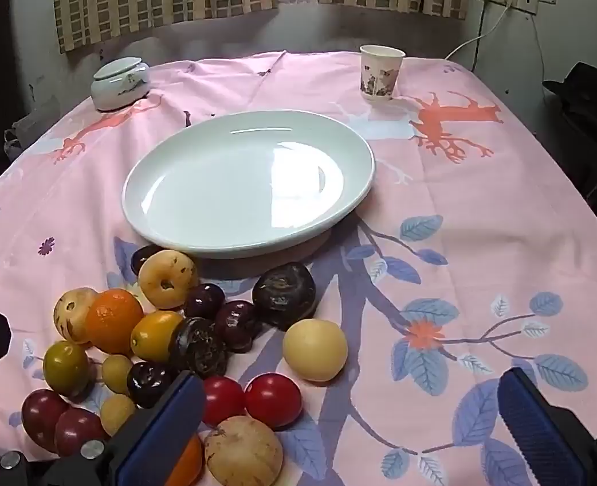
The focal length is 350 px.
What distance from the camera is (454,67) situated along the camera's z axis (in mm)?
664

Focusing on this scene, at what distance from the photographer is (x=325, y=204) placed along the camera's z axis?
32.7 centimetres

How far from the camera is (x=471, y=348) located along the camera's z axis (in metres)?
0.209

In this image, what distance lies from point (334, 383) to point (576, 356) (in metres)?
0.177

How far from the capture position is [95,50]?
114.5cm

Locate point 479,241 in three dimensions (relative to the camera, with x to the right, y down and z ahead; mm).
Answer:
(157, -3, 281)

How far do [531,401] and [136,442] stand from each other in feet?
0.331

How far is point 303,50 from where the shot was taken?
1.149m

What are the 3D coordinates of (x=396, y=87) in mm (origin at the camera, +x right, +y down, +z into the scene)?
(163, -277, 563)

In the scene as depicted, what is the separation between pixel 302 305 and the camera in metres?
0.231

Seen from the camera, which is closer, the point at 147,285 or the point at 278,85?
the point at 147,285

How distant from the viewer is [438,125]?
44.3 centimetres

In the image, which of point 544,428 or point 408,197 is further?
point 408,197

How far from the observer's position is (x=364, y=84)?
527 mm

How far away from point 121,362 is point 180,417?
14.5cm

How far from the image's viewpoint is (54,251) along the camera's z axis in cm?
32.0

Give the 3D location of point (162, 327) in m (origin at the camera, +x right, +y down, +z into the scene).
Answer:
(-0.087, 0.051, 0.206)

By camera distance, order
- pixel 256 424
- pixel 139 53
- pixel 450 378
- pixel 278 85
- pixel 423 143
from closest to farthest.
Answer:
pixel 256 424
pixel 450 378
pixel 423 143
pixel 278 85
pixel 139 53

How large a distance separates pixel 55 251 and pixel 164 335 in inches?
8.79

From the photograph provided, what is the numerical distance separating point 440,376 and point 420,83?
55.4 cm

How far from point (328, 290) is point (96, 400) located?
0.633 feet

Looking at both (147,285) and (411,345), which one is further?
(147,285)

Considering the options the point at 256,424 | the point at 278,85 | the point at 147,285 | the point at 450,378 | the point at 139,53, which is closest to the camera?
the point at 256,424
